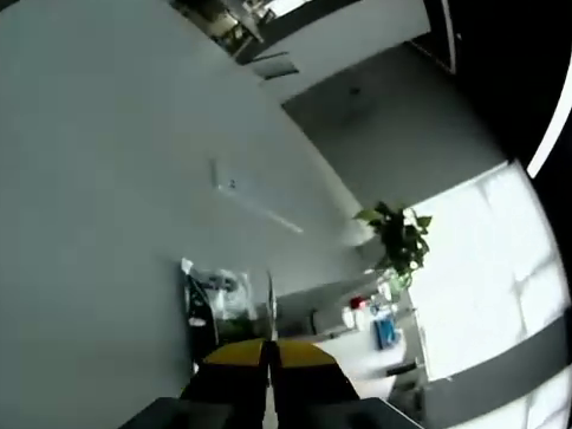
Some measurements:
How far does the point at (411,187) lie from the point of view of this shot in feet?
7.9 feet

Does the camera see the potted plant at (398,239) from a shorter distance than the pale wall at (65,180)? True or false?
false

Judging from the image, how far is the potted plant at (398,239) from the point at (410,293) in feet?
5.0 feet

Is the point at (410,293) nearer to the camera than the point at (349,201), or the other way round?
the point at (349,201)

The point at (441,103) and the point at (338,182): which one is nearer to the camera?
the point at (338,182)

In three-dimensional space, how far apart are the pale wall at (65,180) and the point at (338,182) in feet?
4.4 feet

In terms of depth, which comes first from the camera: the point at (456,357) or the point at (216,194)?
the point at (216,194)

